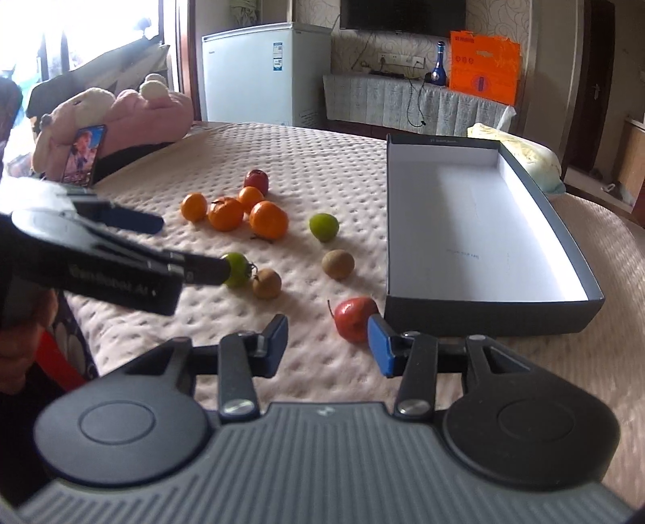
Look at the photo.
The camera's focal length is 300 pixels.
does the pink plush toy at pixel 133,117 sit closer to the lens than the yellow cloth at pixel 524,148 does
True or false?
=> false
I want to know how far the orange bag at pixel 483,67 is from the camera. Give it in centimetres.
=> 126.3
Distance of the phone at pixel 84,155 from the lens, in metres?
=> 0.412
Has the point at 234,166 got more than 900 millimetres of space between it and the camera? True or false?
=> false
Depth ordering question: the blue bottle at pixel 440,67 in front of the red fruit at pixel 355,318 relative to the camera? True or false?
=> false
